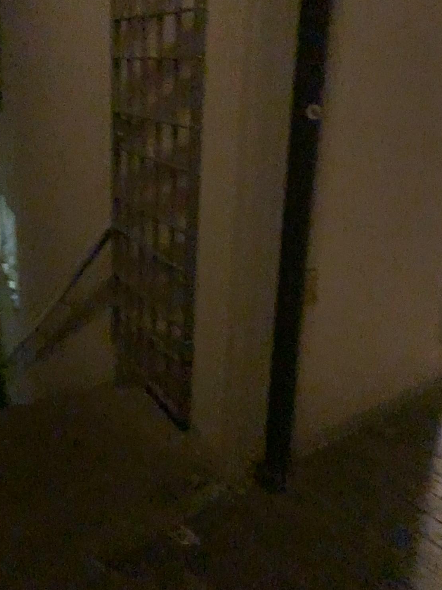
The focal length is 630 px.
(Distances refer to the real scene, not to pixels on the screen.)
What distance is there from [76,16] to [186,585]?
131 inches

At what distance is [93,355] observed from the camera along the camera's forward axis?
424cm

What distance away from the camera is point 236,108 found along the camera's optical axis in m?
1.92

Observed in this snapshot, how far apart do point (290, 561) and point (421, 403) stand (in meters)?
1.15

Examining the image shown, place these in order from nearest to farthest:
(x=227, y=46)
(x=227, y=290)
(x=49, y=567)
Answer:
(x=49, y=567)
(x=227, y=46)
(x=227, y=290)

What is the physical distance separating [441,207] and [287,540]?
54.2 inches

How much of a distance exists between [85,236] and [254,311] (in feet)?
7.91

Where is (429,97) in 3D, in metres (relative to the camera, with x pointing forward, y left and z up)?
(2.23, -0.74, 0.70)

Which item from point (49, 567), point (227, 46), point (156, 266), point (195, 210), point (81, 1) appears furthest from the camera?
point (81, 1)

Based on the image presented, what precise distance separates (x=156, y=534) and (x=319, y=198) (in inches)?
44.2

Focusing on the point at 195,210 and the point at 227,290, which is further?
the point at 195,210

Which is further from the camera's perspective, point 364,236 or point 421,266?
point 421,266

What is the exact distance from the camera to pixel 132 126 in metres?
2.90

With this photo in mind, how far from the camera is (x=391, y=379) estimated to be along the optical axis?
2.60m

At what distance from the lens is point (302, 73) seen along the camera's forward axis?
5.54 feet

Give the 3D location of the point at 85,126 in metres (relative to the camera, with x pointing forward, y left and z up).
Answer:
(3.89, 0.85, 1.05)

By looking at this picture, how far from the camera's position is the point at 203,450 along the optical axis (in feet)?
7.56

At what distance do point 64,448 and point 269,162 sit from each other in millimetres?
1303

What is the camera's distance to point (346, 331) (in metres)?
2.29

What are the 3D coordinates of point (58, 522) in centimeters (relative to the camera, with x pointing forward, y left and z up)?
(197, 50, -70)

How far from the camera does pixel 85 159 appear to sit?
3947 mm

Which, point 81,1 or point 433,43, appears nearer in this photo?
point 433,43

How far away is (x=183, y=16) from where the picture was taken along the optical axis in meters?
2.24
